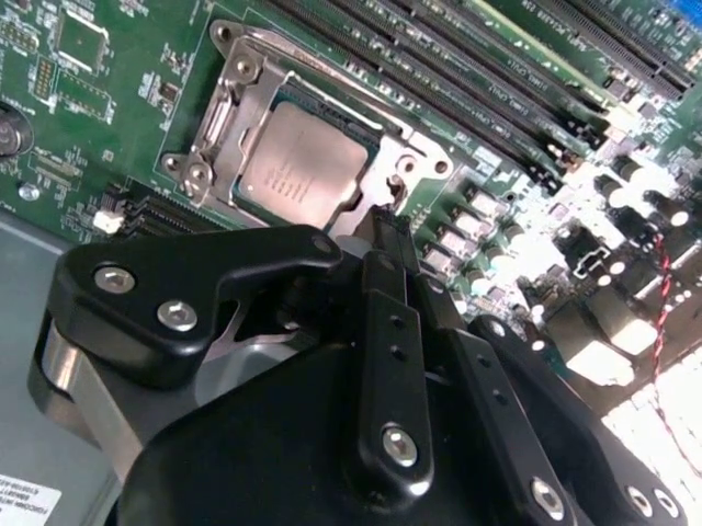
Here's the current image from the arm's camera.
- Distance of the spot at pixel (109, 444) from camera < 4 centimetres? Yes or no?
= No
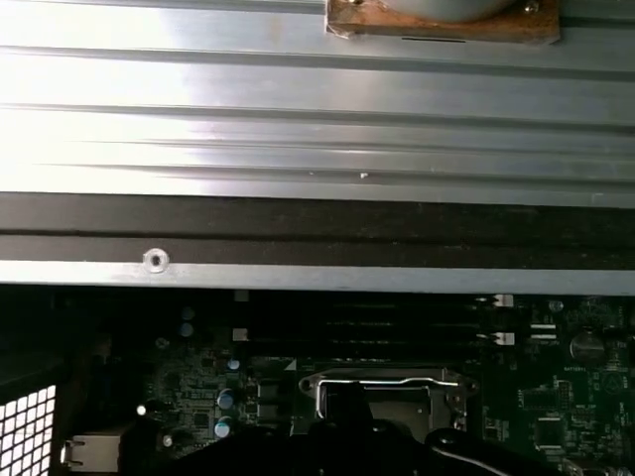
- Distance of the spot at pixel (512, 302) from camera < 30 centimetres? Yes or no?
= Yes
